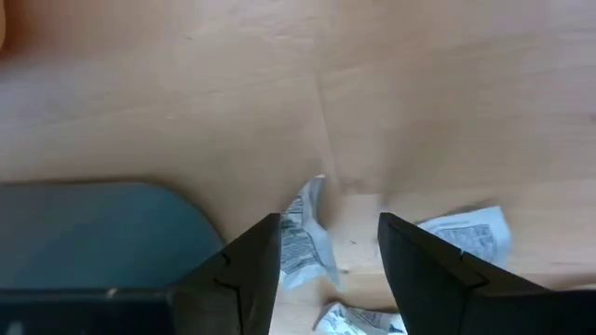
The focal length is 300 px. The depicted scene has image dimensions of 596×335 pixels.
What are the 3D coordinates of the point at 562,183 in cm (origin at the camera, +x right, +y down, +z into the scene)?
(8.2, 0.4, 9.3)

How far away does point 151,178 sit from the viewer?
125 mm

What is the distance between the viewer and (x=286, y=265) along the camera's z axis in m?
0.123

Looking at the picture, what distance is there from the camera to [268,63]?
8.8 centimetres

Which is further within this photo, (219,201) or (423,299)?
(219,201)

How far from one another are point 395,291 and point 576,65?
7.6 cm

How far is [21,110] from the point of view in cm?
11.7

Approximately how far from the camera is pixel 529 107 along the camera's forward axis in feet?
0.267

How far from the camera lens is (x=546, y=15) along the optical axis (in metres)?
0.069

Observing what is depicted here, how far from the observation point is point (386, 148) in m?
0.097

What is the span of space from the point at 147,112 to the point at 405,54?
87 mm

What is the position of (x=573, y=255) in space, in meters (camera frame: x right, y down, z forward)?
(0.099, 0.031, 0.109)

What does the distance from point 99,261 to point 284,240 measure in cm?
6.1

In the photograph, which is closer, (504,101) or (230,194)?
(504,101)

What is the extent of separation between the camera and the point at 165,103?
10.3 centimetres

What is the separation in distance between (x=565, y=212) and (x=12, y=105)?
0.204 meters

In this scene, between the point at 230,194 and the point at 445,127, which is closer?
the point at 445,127
